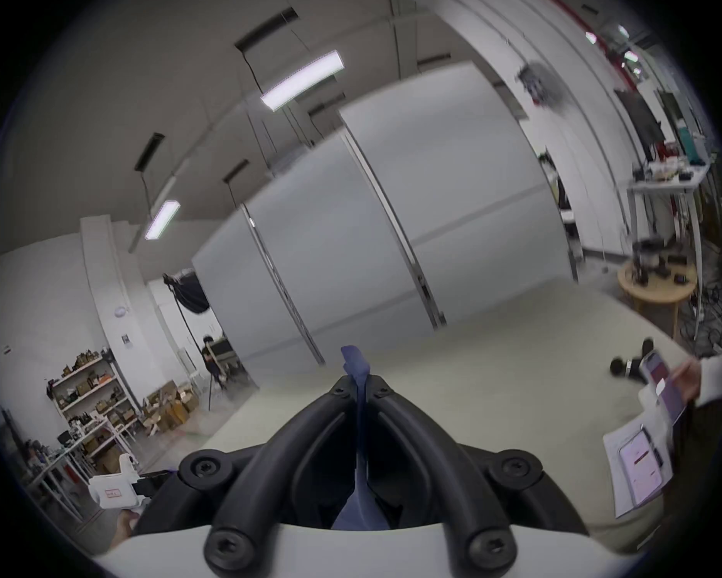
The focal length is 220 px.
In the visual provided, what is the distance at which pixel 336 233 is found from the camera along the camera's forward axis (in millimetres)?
1515

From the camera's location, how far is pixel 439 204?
4.300 feet

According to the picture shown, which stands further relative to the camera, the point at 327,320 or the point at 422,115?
the point at 327,320

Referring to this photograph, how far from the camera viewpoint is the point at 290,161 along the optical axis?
3.83 metres

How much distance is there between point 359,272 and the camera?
1549 millimetres

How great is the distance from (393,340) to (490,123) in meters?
1.77

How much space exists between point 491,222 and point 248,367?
8.345 feet

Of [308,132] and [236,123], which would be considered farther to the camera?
[308,132]

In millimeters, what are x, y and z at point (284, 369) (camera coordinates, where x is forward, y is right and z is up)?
(1925, -729, -772)

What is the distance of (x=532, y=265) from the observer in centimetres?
125.2

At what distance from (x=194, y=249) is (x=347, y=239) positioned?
7.98 m

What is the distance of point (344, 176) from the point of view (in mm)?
1400

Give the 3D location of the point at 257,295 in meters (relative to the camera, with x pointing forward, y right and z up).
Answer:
(1.782, -0.900, -0.056)

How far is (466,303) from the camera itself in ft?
4.68

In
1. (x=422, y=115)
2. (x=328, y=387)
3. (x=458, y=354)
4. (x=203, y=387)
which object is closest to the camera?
(x=458, y=354)

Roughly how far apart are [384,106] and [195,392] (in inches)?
212.14

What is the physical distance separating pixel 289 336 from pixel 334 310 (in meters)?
0.51

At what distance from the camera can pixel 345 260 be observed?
1548mm

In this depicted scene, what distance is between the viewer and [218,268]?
182.4 cm

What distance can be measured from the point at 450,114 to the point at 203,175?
7.07 metres

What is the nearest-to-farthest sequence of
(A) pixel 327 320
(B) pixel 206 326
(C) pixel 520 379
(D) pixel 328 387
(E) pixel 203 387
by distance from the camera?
1. (C) pixel 520 379
2. (D) pixel 328 387
3. (A) pixel 327 320
4. (E) pixel 203 387
5. (B) pixel 206 326

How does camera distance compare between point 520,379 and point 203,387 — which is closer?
point 520,379

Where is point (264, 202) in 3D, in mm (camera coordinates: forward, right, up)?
(1572, -773, 694)
